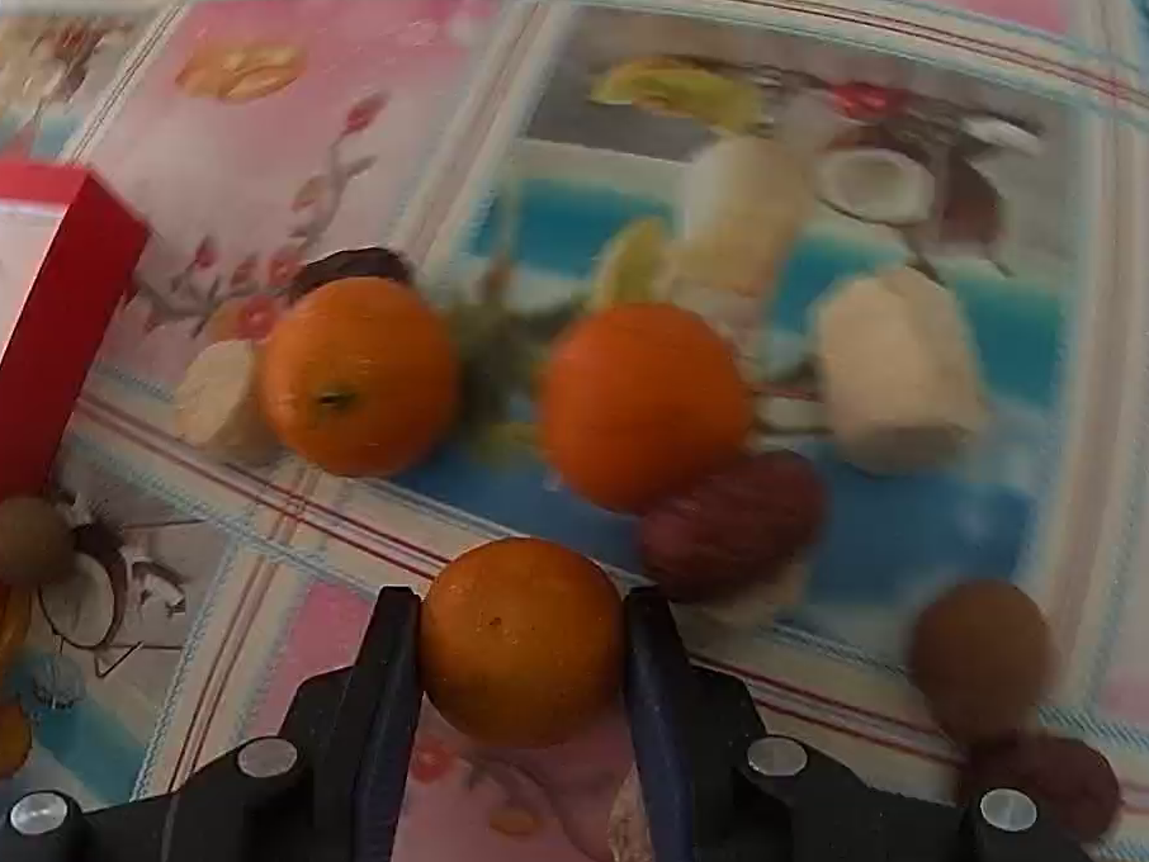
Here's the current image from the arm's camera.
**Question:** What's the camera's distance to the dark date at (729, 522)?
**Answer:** 4.0 inches

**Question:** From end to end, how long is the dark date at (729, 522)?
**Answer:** 1.1 inches

